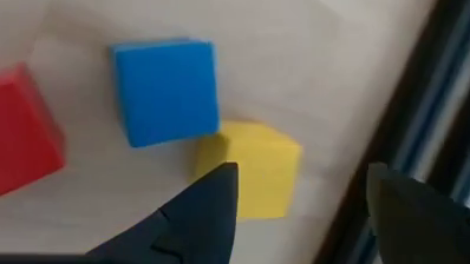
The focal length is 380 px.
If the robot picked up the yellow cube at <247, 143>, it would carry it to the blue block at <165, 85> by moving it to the left in the frame.
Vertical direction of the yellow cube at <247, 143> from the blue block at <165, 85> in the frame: down
